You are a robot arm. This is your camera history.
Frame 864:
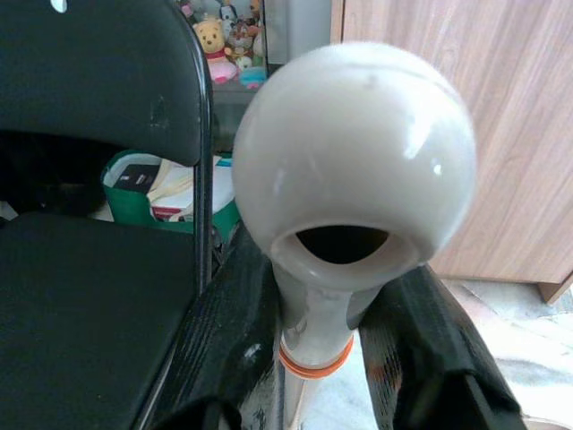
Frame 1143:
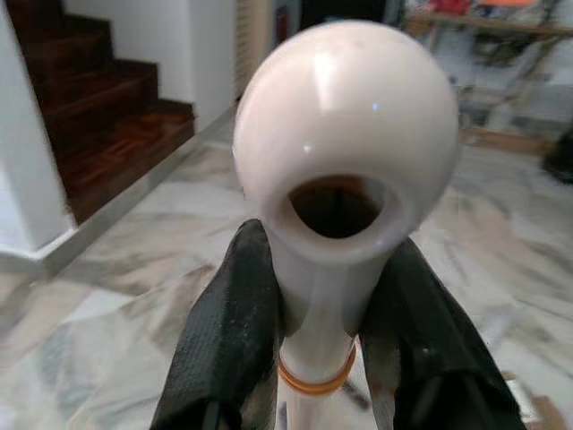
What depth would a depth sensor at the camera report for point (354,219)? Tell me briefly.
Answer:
Along the camera's viewing axis, point (354,219) is 6.6 cm out.
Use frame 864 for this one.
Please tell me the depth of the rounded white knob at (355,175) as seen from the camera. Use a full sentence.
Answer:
The rounded white knob at (355,175) lies at roughly 5.6 cm from the camera.
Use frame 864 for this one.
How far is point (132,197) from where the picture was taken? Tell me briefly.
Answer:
Measured from the camera, point (132,197) is 82.9 cm away.
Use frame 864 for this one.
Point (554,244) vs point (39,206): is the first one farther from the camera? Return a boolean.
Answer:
false
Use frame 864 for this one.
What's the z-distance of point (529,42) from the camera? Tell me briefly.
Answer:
The camera is separated from point (529,42) by 47.8 cm.
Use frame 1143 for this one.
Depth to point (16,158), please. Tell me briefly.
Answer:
The z-distance from the camera to point (16,158) is 87.0 cm.
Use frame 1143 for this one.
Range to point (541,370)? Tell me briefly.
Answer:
The distance between the lens and point (541,370) is 91.7 cm.
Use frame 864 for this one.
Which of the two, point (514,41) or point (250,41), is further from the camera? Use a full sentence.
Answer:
Between point (514,41) and point (250,41), the greater distance from the camera belongs to point (250,41).
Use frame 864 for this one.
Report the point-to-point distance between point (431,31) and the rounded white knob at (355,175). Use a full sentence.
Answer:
The Euclidean distance from point (431,31) to the rounded white knob at (355,175) measures 51.6 cm.
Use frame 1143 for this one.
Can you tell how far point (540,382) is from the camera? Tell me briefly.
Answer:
From the lens, point (540,382) is about 88.7 cm away.
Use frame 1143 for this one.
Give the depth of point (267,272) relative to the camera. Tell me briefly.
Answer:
By my estimate, point (267,272) is 6.9 cm from the camera.
